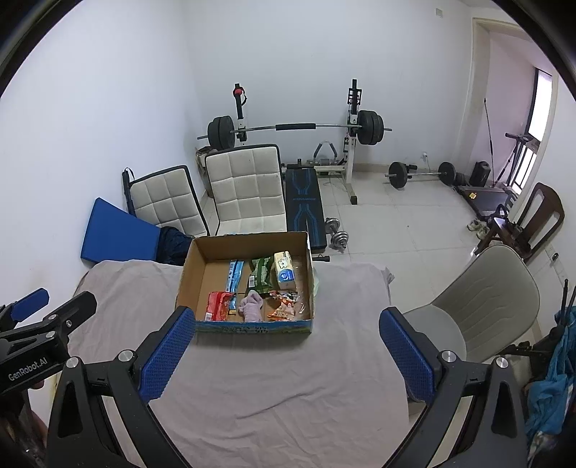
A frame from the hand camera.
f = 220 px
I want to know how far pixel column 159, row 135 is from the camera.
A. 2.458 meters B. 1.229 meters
B.
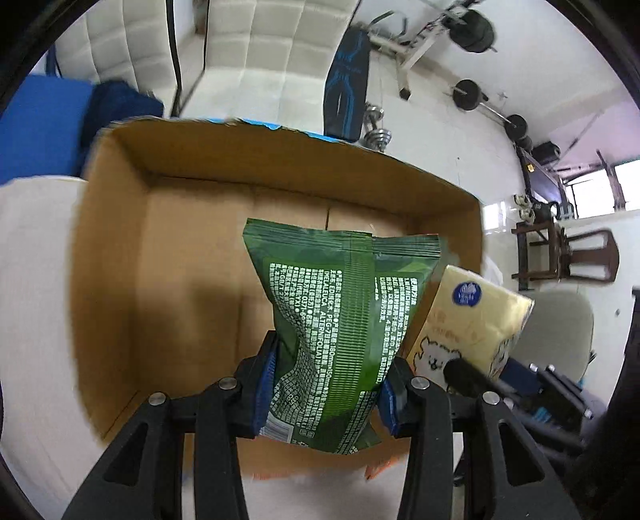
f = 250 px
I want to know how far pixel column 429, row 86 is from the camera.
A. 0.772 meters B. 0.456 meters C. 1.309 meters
C.
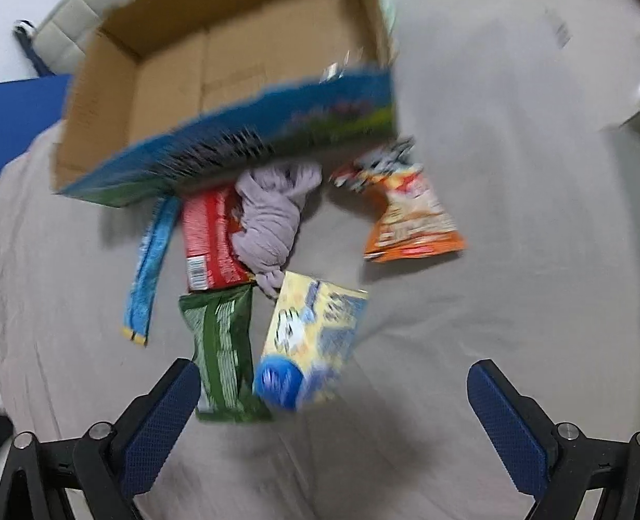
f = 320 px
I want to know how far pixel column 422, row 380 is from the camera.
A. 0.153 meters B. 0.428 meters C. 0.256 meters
C.
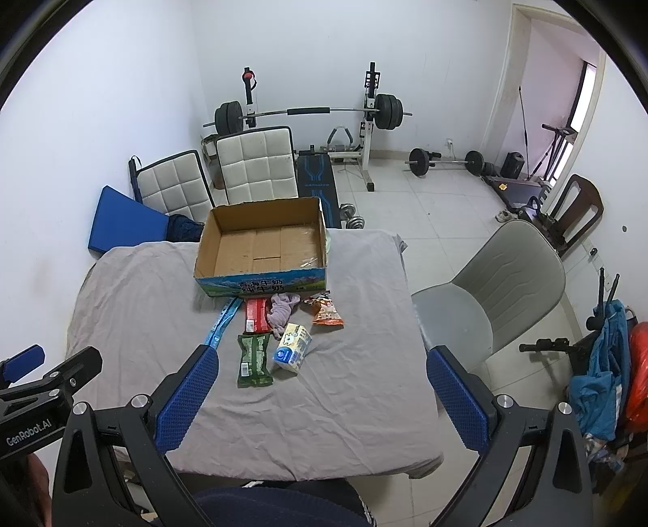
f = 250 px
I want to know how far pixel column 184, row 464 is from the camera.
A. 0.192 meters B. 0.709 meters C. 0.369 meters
C.
